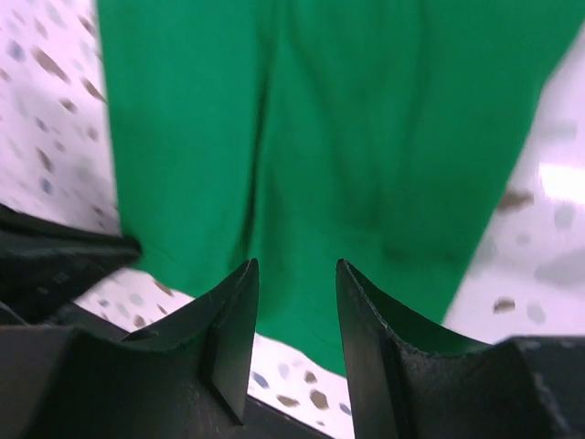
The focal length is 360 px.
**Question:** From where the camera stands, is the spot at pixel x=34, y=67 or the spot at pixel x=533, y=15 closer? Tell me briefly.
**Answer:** That's the spot at pixel x=533, y=15.

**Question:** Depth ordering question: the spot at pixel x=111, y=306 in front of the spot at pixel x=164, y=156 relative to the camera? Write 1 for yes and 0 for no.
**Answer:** 0

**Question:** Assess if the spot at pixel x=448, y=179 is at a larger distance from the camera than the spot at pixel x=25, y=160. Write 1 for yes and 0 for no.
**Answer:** 0

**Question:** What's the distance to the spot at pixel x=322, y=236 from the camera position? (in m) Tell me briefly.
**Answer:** That's 0.190 metres.

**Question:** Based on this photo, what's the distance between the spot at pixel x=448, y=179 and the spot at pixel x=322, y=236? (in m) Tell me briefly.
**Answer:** Best guess: 0.069 metres.

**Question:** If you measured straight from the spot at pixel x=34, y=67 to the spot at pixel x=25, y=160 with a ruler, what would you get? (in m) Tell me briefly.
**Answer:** The distance is about 0.091 metres.

